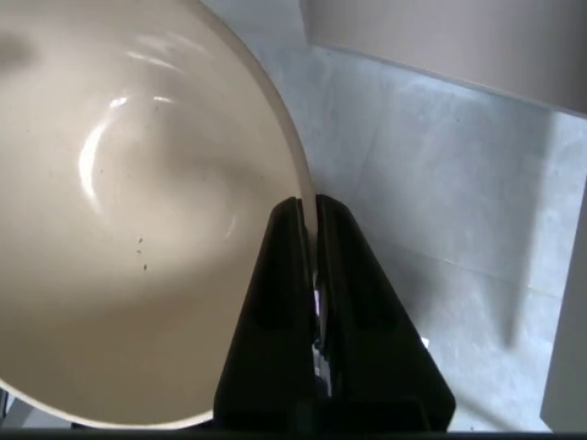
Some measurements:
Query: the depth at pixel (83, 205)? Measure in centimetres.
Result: 17.2 cm
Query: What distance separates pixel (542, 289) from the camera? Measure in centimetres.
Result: 65.1 cm
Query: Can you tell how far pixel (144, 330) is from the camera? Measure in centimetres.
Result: 16.6 cm
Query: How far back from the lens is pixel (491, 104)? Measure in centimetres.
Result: 62.0 cm
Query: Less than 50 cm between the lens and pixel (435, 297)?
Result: no
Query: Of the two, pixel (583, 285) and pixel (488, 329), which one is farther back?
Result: pixel (488, 329)
